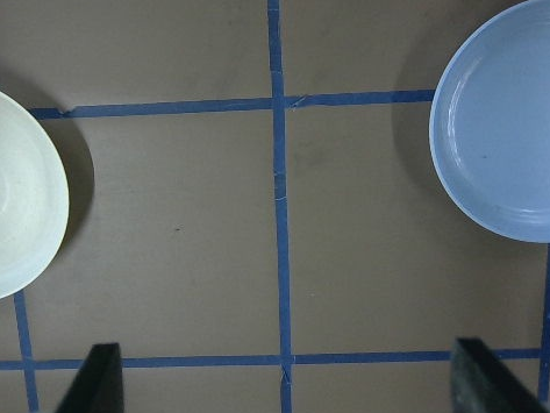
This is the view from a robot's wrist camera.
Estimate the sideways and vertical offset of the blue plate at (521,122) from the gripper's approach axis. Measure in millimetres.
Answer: Right by 221 mm, up by 55 mm.
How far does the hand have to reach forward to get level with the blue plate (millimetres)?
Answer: Around 303 mm.
